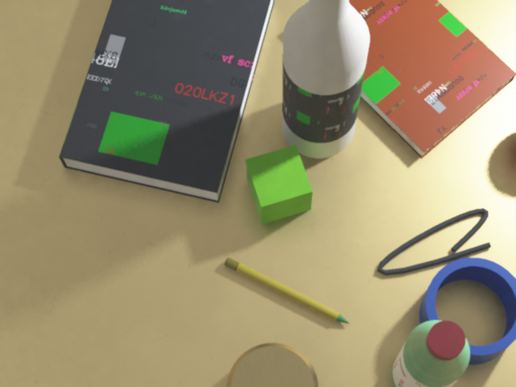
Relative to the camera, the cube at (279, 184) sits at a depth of 39in.
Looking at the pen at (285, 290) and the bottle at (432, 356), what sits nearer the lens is the bottle.
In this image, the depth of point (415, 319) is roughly 39in.
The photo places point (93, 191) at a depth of 42in.
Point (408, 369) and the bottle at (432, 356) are 2in apart.
